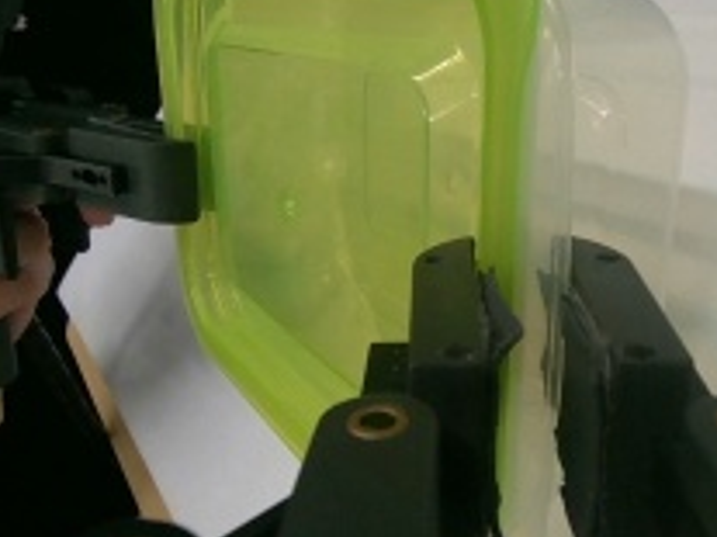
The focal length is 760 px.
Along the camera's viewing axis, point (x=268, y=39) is 201 millimetres out.
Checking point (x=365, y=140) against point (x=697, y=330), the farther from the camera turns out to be point (x=365, y=140).
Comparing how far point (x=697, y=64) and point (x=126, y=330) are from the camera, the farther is point (x=126, y=330).
